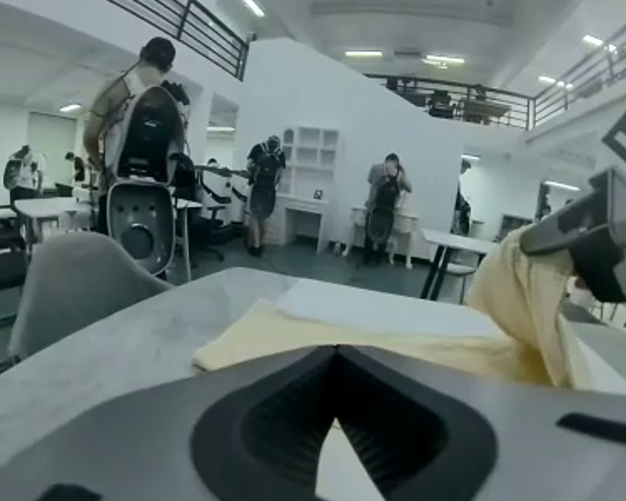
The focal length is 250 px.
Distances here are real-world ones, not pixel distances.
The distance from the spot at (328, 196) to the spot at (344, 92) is 1.74 m.
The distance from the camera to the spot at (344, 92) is 3.56 m.
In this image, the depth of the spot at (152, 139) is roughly 1.07 m.
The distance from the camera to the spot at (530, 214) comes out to 4.99 m.
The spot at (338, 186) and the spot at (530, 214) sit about 5.12 m from each other.
